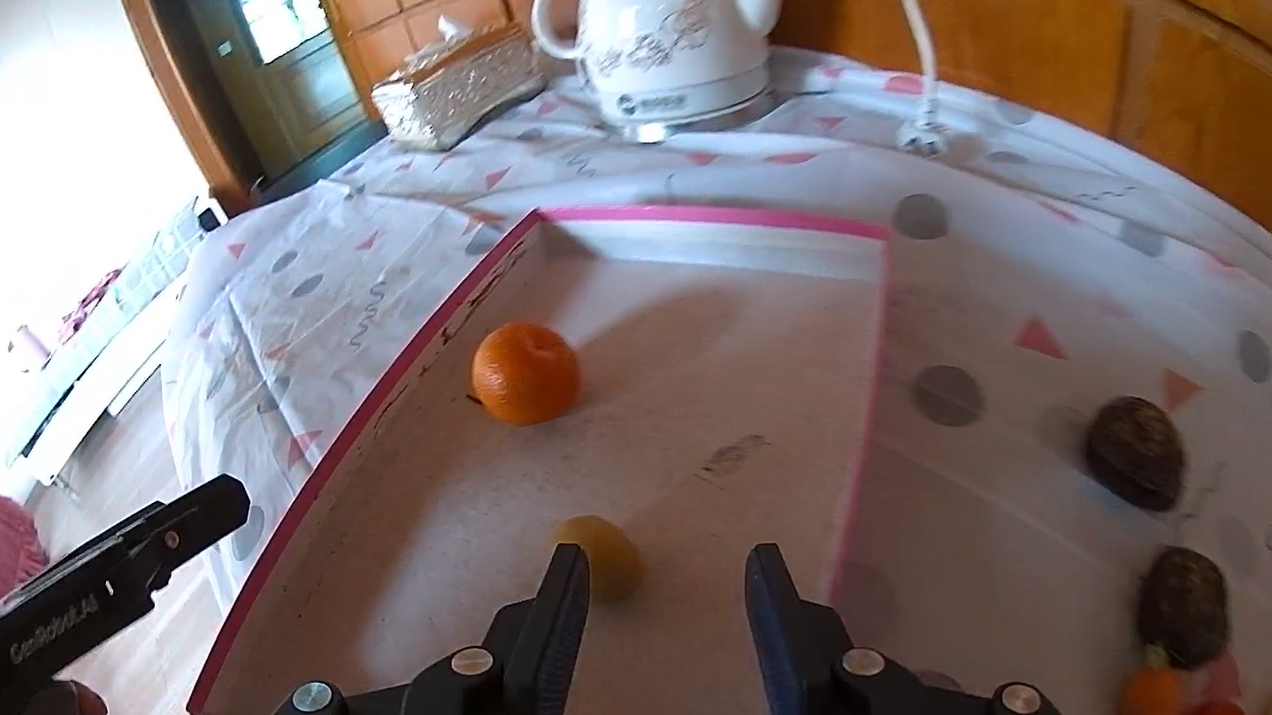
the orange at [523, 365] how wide Roughly 1.6 inches
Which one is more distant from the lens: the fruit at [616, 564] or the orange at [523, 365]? The orange
